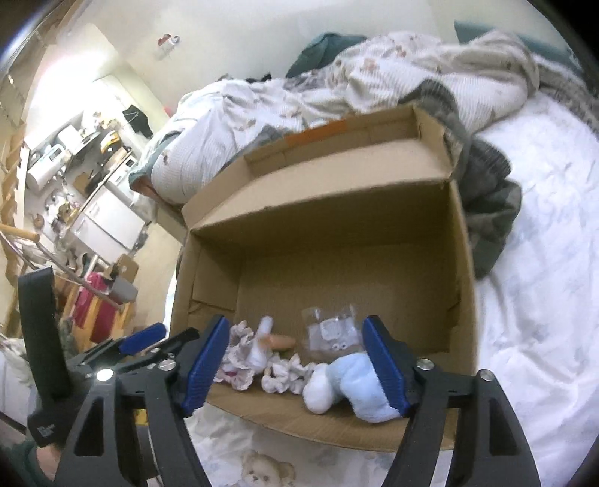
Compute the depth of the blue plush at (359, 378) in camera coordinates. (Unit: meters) around 0.148 metres
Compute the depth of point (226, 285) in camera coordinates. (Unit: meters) around 0.308 metres
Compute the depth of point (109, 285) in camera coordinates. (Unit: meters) around 1.410 metres
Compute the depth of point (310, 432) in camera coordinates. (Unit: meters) around 0.132 metres
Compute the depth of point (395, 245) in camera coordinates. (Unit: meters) around 0.239 metres
